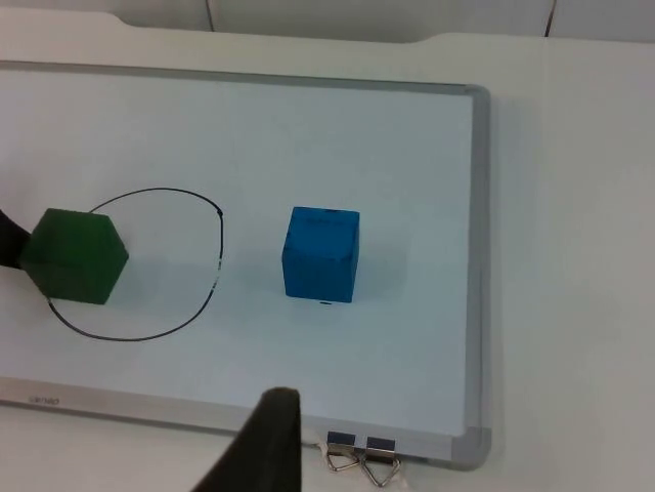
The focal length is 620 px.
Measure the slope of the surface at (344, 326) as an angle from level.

1°

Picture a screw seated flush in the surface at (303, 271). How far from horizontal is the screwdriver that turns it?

1°

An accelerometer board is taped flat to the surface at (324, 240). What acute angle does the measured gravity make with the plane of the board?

89°

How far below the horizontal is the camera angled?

48°

